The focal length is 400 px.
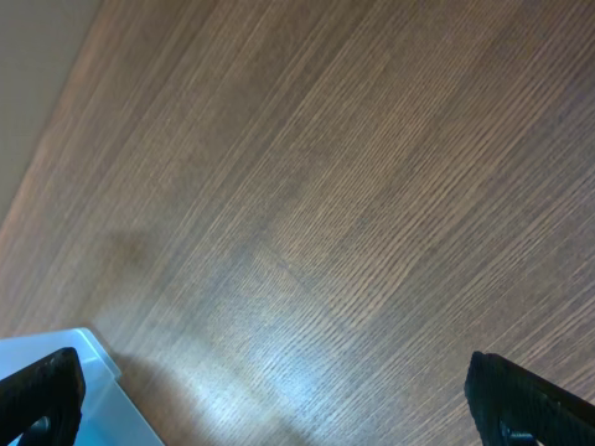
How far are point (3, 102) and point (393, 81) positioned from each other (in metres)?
0.384

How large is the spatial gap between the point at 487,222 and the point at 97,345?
36.5cm

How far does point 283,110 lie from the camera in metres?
0.313

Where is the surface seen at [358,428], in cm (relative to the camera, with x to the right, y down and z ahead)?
(4.4, 14.7, 28.9)

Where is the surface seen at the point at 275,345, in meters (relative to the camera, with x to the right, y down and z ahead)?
(-0.017, 0.096, 0.316)

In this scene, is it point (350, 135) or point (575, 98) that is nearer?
point (575, 98)

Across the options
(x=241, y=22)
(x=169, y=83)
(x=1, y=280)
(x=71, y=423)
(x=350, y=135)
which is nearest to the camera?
(x=71, y=423)

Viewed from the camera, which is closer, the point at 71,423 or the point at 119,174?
the point at 71,423

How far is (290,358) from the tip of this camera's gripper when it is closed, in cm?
22.7

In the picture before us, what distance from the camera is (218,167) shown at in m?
0.337

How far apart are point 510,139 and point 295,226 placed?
0.507 feet

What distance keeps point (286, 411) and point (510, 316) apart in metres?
0.176

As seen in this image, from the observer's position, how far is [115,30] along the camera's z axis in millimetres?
385

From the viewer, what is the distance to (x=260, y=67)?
0.320 m

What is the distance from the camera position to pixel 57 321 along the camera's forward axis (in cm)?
42.0

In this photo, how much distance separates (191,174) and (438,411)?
26.3 cm

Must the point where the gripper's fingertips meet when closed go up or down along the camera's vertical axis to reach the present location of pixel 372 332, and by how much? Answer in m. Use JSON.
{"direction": "down", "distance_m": 0.043}

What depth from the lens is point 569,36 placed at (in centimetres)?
23.9

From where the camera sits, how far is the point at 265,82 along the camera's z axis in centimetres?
31.9

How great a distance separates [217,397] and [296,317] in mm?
105

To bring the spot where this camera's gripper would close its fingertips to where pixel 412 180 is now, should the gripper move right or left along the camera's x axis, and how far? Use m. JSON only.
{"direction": "right", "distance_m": 0.081}

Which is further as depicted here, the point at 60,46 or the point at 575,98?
the point at 60,46

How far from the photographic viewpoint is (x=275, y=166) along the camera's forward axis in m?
0.315

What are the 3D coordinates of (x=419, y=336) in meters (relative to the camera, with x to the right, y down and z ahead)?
(0.082, 0.076, 0.273)

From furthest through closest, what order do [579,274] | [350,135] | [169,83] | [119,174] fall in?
[119,174], [169,83], [350,135], [579,274]

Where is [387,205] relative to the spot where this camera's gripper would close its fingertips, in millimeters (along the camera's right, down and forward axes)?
(65, -47, 187)

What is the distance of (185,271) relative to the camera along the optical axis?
351 millimetres
